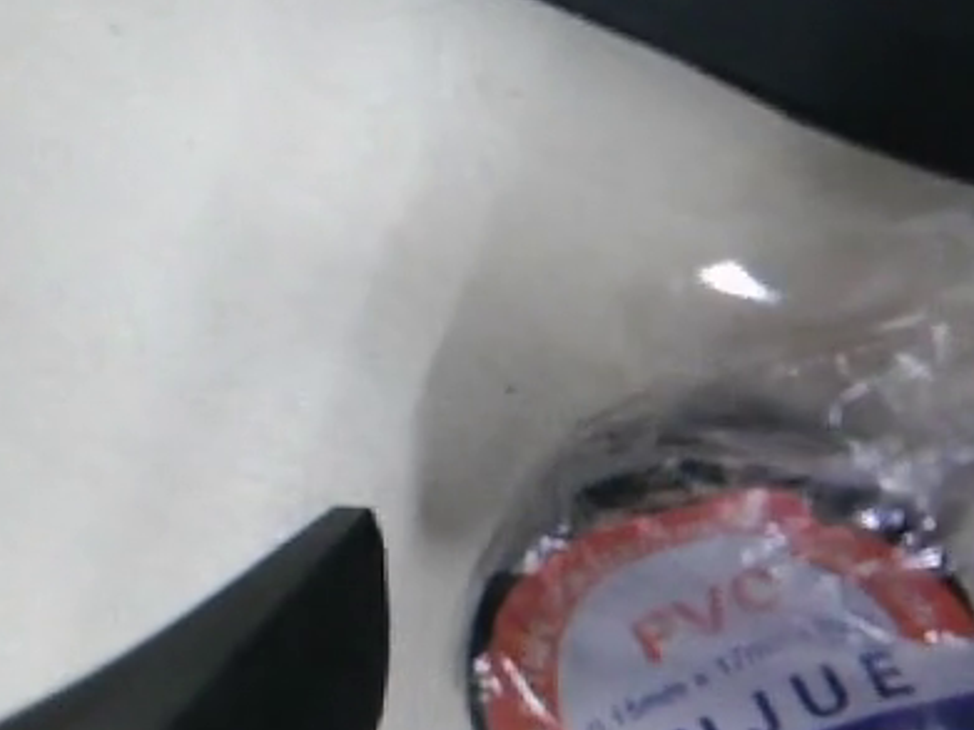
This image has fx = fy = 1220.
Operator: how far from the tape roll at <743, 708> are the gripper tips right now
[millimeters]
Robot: approx. 9 mm
